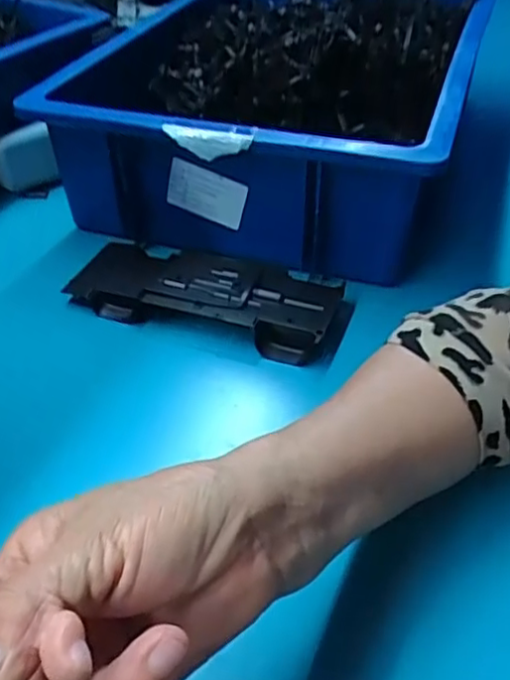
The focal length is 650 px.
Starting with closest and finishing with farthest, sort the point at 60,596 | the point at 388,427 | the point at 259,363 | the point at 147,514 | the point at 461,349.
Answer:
the point at 60,596, the point at 147,514, the point at 388,427, the point at 461,349, the point at 259,363

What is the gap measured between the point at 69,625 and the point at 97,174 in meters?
0.400

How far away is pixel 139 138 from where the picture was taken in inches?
18.18

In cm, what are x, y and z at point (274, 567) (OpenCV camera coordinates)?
(0.7, 7.8, 22.1)

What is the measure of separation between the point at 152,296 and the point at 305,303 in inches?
4.22

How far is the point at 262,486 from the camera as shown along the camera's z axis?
22.2 centimetres

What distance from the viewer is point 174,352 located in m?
0.449

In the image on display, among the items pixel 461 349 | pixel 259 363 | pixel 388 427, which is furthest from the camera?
pixel 259 363

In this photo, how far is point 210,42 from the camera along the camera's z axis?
0.657 metres

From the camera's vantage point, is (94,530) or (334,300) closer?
(94,530)

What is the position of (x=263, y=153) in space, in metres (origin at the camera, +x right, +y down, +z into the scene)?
(0.006, -0.125, 0.442)

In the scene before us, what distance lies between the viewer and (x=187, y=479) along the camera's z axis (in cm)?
21.3

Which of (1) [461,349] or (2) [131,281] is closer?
(1) [461,349]

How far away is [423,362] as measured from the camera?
305 mm

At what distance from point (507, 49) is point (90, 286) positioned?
0.491 meters

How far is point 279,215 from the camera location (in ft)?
1.629

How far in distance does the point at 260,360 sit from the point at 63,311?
0.151 metres

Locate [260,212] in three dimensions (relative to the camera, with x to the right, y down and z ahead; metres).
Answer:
(0.004, -0.096, 0.496)

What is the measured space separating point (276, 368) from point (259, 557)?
226mm

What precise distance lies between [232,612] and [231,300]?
0.877ft

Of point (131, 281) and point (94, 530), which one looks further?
point (131, 281)

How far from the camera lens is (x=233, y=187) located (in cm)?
47.7

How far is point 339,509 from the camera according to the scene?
0.251 metres
